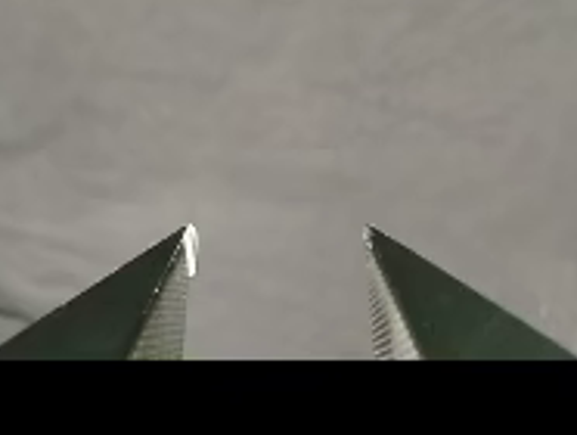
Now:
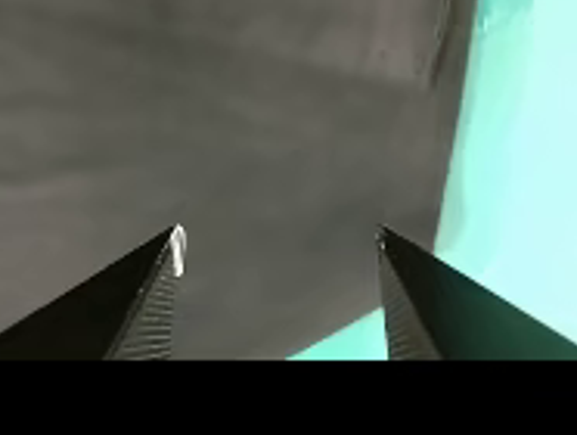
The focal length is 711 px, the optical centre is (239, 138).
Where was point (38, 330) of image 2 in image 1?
on the gripper
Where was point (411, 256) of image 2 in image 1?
on the gripper
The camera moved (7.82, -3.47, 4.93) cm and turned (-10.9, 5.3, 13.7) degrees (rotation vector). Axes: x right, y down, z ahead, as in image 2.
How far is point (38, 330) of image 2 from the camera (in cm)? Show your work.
Match in image 1: it moves with the camera, so can't triangulate
Depth by eye ≈ 11.4 cm
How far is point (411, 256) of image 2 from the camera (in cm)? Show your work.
Match in image 1: it moves with the camera, so can't triangulate
Depth by eye ≈ 14.5 cm
